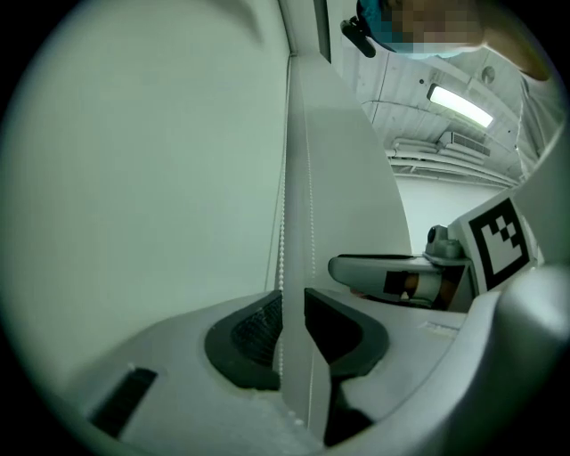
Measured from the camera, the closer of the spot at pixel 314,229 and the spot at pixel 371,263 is the spot at pixel 371,263.
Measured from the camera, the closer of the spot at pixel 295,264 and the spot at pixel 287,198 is the spot at pixel 295,264.
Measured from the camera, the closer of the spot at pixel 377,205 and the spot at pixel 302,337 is the spot at pixel 302,337.
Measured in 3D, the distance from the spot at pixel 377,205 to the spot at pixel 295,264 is 16.8 cm.
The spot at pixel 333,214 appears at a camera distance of 21.5 cm.
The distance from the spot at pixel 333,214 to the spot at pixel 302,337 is 20.4 cm.
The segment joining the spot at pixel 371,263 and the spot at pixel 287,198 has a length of 17.5 cm.
